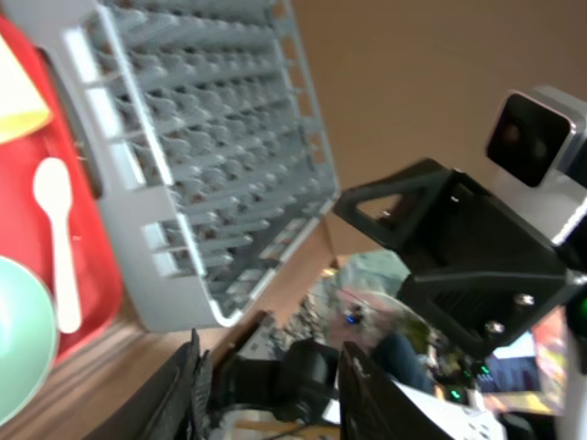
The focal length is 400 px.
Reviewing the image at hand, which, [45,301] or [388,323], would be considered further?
[388,323]

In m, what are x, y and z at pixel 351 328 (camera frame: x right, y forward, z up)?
(0.417, 2.896, -0.784)

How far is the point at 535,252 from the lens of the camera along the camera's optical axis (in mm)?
204

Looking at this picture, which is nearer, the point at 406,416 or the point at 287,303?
the point at 406,416

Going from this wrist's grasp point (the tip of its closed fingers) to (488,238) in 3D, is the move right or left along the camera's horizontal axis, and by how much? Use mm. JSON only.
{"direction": "right", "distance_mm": 117}

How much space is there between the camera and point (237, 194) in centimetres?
57.3

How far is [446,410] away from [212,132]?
46.2 cm

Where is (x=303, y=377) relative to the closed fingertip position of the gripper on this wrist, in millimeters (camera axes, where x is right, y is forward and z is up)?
(17, 357, -145)

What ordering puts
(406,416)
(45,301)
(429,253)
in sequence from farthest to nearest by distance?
(45,301), (429,253), (406,416)

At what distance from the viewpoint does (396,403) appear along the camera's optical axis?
64mm

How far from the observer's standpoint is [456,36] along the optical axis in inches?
29.41

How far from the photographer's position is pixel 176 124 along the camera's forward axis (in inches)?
19.17

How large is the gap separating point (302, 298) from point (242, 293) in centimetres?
35.9

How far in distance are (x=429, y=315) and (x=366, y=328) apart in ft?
9.210

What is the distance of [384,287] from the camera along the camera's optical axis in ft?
9.044

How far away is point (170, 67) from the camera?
492mm

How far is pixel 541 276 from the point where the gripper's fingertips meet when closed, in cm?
15.3

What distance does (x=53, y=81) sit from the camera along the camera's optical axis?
0.355m

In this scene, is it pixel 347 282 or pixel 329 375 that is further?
pixel 347 282

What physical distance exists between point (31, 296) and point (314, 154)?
1.875 feet

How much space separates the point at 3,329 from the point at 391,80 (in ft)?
2.487

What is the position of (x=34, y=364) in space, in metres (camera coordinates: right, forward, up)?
(-0.194, 0.284, -0.109)

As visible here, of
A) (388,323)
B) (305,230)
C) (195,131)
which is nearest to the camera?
(195,131)

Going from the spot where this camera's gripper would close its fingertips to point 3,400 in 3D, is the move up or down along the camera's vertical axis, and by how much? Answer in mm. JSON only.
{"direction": "down", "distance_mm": 94}

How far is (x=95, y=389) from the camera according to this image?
14.46 inches

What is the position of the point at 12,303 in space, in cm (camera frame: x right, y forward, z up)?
(-21.7, 29.3, -6.5)

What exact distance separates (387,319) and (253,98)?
243.7 cm
